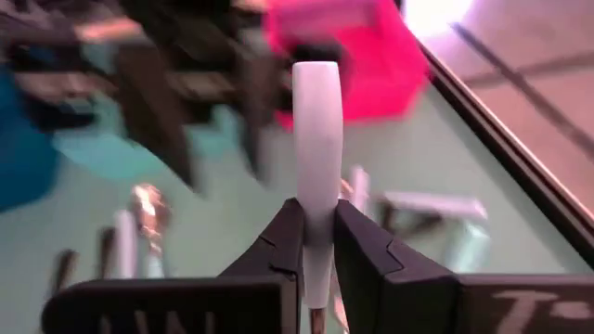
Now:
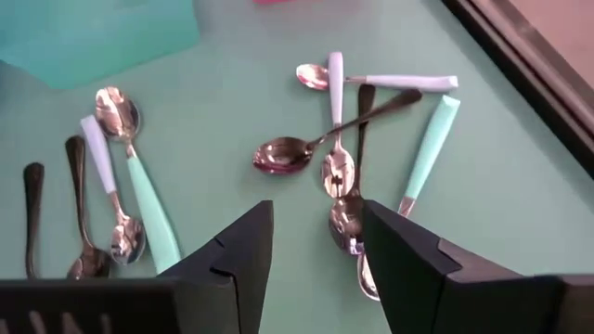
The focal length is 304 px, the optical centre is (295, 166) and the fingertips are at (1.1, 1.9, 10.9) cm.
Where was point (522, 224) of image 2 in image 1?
out of view
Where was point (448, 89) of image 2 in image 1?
[472, 213]
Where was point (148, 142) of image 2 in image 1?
[174, 242]
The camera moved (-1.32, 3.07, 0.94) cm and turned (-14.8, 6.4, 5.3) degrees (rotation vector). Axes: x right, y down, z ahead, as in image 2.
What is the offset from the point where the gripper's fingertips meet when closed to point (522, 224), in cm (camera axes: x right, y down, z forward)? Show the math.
Same point in image 1: out of view, so can't triangulate
Depth ≈ 24.2 cm
Right of the camera ≈ 18.4 cm
Down from the camera ≈ 4.8 cm
From the fingertips = (right, down, depth) - fingertips = (18.4, 4.8, 24.2) - (1.1, 1.9, 10.9) = (17.3, 2.9, 13.3) cm
Would the fingertips close on that exact spot? no
